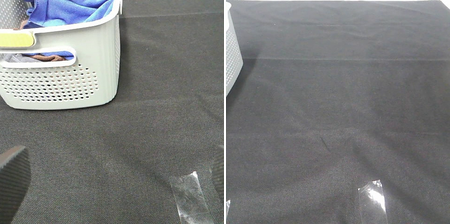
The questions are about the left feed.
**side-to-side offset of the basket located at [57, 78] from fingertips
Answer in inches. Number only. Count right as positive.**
-4.2

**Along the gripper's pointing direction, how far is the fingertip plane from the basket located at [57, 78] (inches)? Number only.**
11.2

